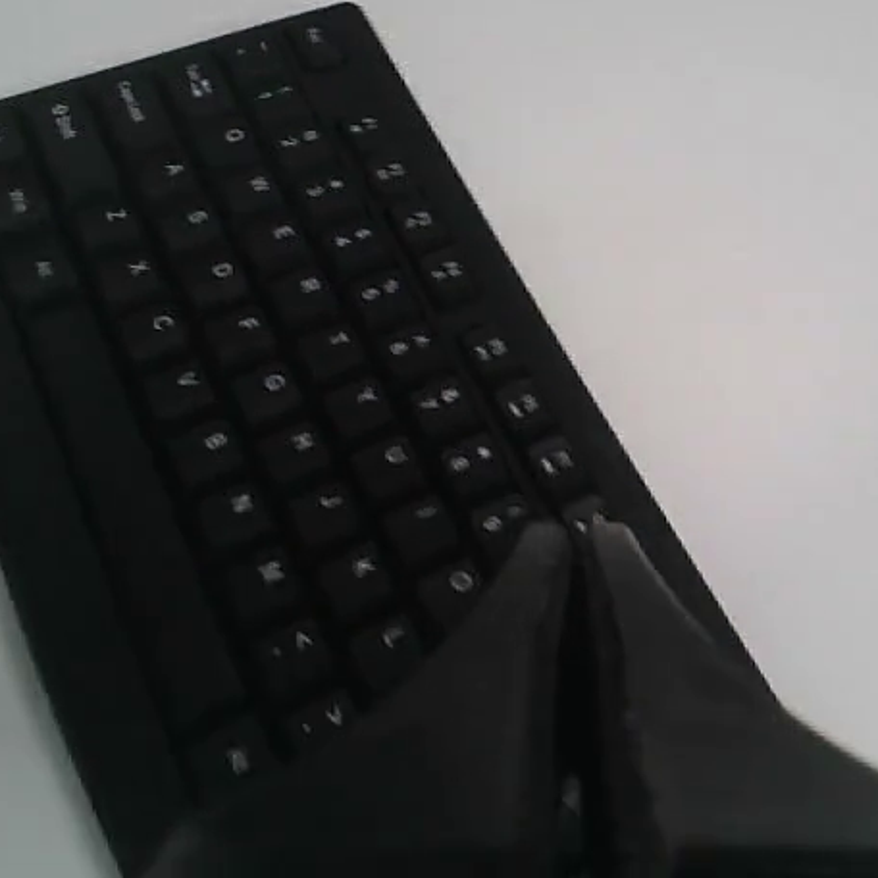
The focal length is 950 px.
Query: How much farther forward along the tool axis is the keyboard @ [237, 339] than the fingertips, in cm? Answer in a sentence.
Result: Only counting the approach direction, the keyboard @ [237, 339] is forward of the fingertip plane by 14.4 cm.
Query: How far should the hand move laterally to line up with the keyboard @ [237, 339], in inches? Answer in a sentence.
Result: The sideways correction needed to align the end effector with the keyboard @ [237, 339] is 3.4 in left.
